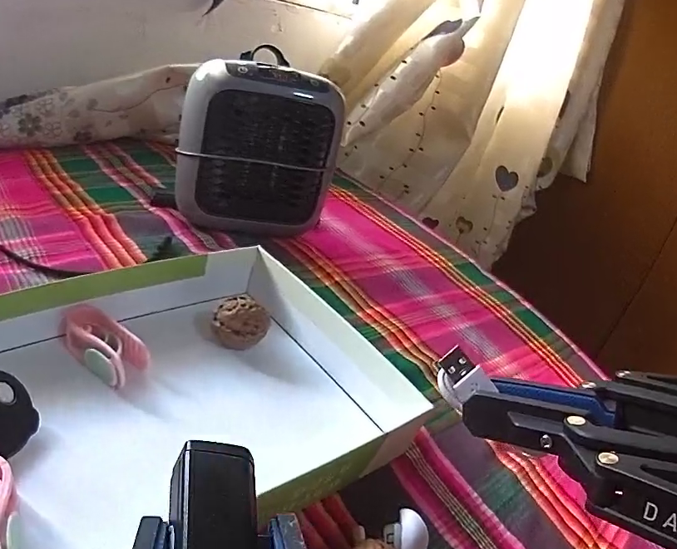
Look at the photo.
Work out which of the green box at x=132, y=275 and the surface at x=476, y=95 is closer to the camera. The green box at x=132, y=275.
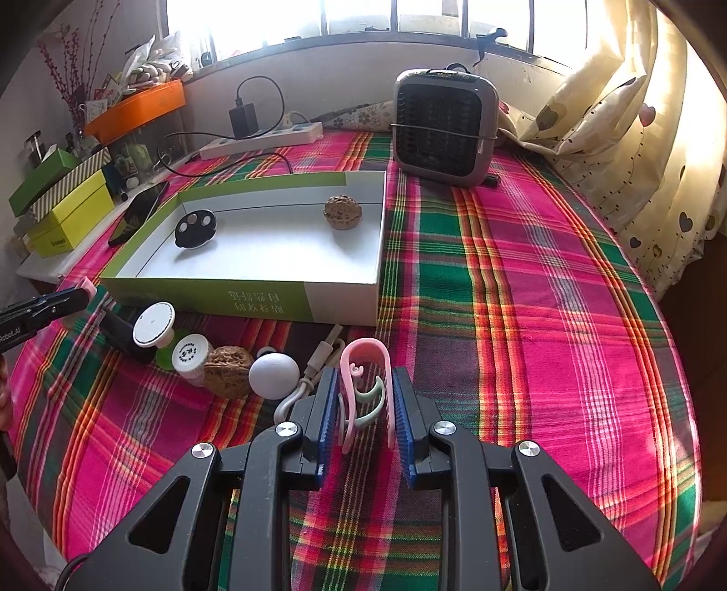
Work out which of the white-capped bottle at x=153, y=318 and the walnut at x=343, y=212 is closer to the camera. The white-capped bottle.
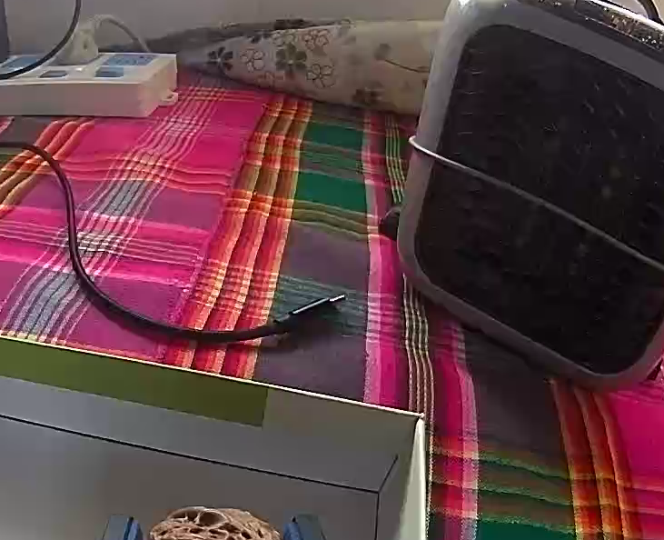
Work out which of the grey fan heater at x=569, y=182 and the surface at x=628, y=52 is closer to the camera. The surface at x=628, y=52.
